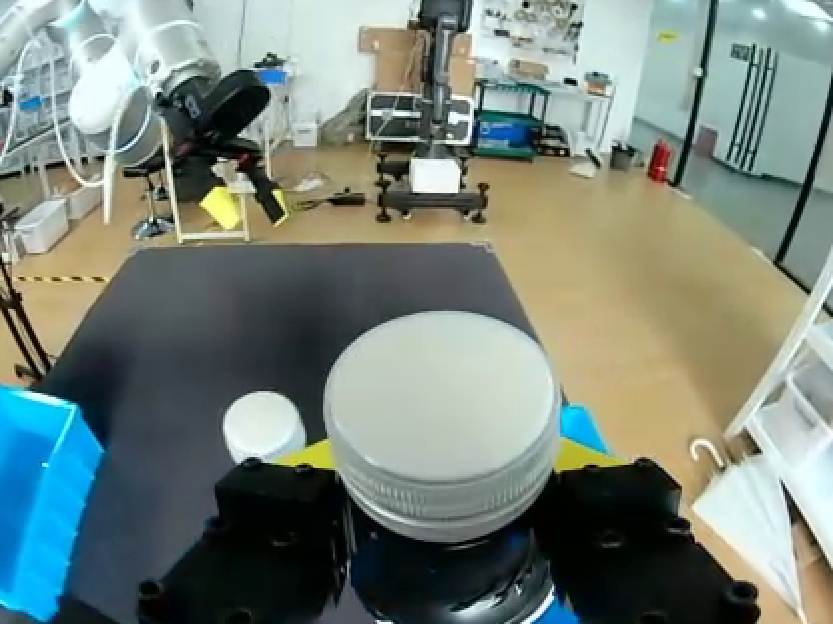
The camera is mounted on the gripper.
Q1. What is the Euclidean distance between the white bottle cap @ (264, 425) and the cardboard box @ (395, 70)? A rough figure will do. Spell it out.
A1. Three thousand nine hundred forty-nine millimetres.

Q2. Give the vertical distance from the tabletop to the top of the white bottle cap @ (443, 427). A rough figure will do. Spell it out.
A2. Three hundred millimetres.

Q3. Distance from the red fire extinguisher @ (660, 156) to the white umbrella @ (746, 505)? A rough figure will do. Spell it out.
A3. Three thousand six hundred seventy-three millimetres.

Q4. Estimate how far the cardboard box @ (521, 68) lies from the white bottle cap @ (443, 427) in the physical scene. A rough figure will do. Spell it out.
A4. Four thousand five hundred twenty-five millimetres.

